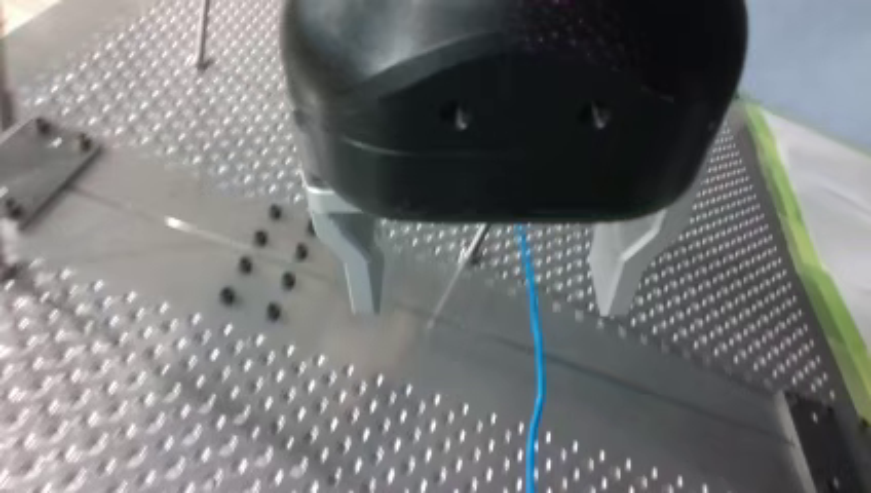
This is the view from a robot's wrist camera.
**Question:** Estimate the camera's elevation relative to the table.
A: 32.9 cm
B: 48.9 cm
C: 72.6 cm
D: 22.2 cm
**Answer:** A: 32.9 cm

